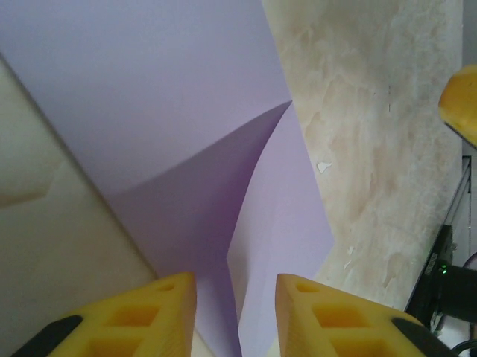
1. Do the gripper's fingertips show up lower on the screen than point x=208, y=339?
no
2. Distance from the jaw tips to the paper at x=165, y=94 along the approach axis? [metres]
0.028
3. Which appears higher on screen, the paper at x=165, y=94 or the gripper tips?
the paper at x=165, y=94
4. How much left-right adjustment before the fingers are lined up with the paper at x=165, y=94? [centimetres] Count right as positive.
-2.3
